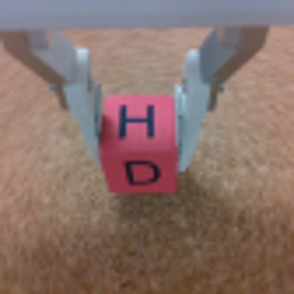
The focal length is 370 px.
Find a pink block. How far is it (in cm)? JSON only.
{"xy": [138, 152], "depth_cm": 16.6}
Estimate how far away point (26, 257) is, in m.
0.188
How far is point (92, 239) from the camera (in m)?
0.191
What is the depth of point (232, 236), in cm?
18.5
